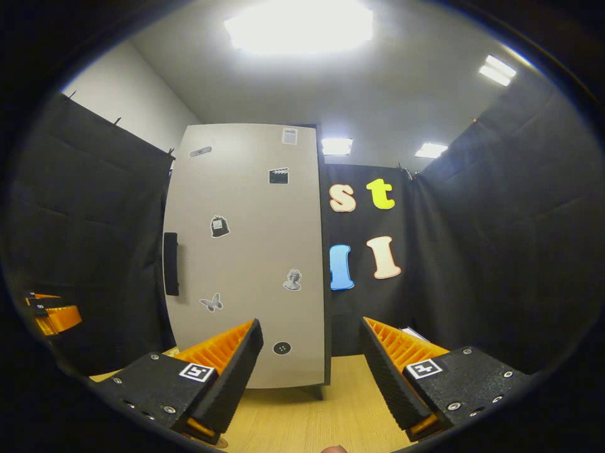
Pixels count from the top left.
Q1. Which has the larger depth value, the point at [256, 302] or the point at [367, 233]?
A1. the point at [367, 233]

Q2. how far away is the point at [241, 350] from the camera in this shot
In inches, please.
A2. 3.9in

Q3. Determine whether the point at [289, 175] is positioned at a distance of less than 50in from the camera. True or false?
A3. true

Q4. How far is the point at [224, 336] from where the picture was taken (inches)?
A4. 4.3in

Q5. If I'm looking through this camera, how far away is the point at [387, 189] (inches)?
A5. 53.1in

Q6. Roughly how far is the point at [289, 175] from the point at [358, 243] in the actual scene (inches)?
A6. 32.2in

